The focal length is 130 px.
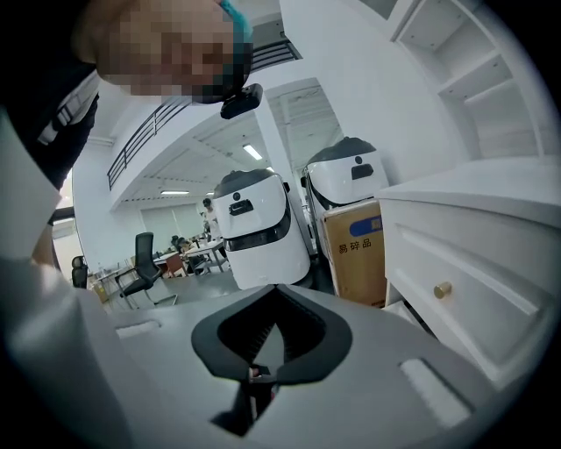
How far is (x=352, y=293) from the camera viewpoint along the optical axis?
0.578 metres

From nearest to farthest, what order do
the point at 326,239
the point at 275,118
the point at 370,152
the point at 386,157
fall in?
the point at 326,239, the point at 370,152, the point at 386,157, the point at 275,118

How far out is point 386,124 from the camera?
25.04 inches

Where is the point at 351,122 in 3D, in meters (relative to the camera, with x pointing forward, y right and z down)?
(1.053, 0.724, -1.012)

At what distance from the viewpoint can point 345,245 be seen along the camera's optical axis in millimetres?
540

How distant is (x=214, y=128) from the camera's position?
80.04 inches

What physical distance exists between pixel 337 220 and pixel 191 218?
7.070m

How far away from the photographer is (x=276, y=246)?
80.8 cm

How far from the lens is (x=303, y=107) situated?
211.7 cm

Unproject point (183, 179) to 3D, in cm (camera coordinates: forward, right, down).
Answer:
(368.0, -311.6, -141.8)

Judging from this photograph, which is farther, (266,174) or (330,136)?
(330,136)

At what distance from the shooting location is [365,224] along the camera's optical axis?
50.1 cm

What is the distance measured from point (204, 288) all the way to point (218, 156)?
9.668 feet

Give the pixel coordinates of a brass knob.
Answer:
(442, 289)

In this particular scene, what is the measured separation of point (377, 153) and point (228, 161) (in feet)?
12.304

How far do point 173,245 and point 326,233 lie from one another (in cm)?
655.8

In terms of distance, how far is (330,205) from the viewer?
82.7 centimetres

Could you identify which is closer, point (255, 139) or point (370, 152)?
point (370, 152)
